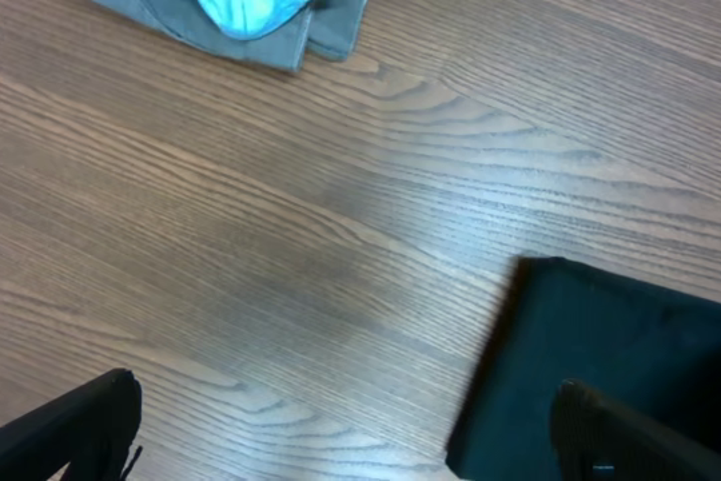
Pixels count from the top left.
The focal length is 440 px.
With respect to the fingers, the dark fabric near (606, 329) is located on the right.
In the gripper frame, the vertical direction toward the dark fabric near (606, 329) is down.
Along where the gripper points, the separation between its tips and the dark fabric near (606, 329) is 0.202 metres.
